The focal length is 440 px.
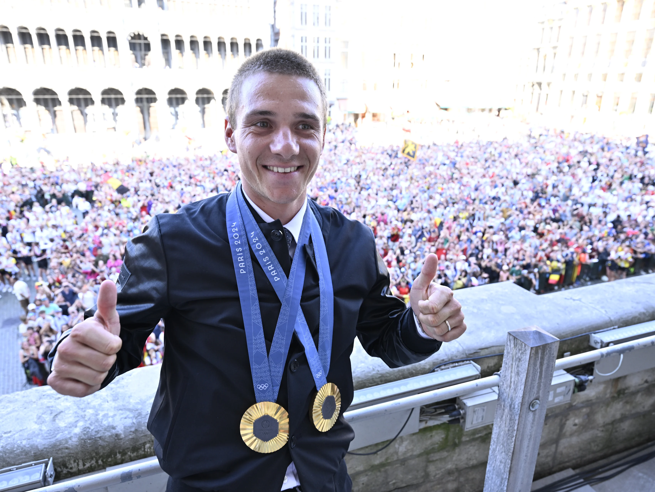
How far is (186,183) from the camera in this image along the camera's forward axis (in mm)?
15208

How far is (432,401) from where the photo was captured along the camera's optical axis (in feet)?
5.39

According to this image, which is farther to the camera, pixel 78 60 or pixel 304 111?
pixel 78 60

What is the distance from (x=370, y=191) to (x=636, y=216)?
24.2 ft

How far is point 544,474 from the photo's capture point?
104 inches

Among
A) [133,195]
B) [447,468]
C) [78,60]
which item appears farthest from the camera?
[78,60]

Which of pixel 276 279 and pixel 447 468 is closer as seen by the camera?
pixel 276 279

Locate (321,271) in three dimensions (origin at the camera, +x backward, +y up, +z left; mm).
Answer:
(-1264, -74, 18)

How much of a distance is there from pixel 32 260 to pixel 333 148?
15.1 m

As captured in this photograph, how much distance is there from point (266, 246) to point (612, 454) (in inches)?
115

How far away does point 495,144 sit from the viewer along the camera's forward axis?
24.0 metres

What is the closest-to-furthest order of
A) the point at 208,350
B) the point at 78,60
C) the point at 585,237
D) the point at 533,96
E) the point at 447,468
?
the point at 208,350, the point at 447,468, the point at 585,237, the point at 78,60, the point at 533,96

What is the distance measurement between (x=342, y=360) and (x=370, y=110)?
148 ft

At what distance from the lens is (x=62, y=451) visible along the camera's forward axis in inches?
62.3

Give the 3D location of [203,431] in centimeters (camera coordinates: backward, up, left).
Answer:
(-115, -49, 32)

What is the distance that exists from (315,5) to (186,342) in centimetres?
4253

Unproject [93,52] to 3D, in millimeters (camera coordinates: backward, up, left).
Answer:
(-32632, 14336, 17325)

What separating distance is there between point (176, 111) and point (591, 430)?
125ft

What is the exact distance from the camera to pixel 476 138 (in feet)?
110

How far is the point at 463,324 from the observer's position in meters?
1.25

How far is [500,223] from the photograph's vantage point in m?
10.6

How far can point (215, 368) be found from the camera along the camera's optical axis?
1.15m

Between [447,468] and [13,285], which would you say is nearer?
[447,468]
